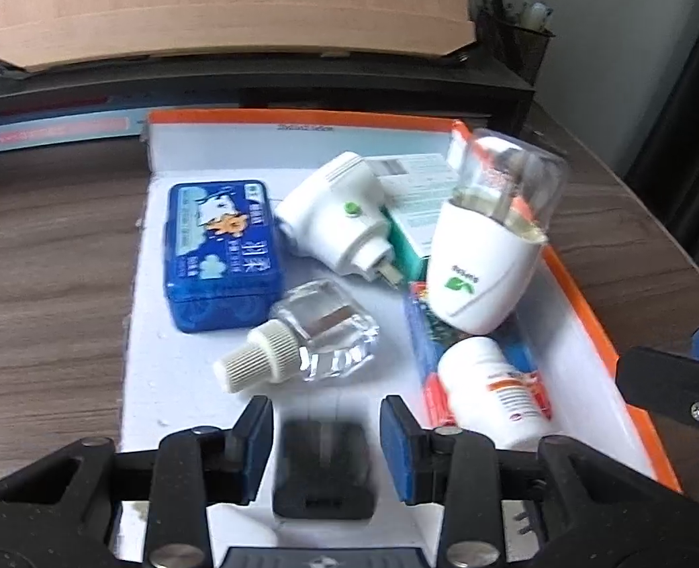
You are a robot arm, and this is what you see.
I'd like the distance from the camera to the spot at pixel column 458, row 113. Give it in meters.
The depth is 0.407 m.
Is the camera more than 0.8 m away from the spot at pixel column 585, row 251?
no
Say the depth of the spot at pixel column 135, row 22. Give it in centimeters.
28.8 cm, roughly.
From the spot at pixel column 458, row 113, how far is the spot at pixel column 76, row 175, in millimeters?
Just about 313 mm.
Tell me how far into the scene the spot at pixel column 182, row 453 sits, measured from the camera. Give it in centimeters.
Roughly 9.1 cm.
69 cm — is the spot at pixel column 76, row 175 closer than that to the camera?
yes
